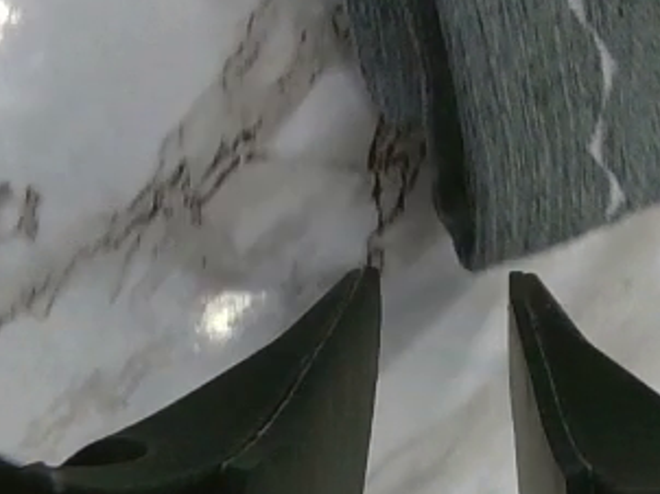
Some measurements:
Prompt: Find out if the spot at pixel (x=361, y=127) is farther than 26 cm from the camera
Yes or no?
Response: No.

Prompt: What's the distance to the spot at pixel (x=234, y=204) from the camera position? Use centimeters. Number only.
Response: 14.7

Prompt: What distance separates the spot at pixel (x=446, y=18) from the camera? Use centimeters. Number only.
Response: 11.5

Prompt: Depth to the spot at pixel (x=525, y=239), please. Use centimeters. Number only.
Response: 13.4

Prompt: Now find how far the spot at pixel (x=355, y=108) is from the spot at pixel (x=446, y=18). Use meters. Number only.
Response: 0.031

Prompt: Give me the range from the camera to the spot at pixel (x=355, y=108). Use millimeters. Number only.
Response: 142

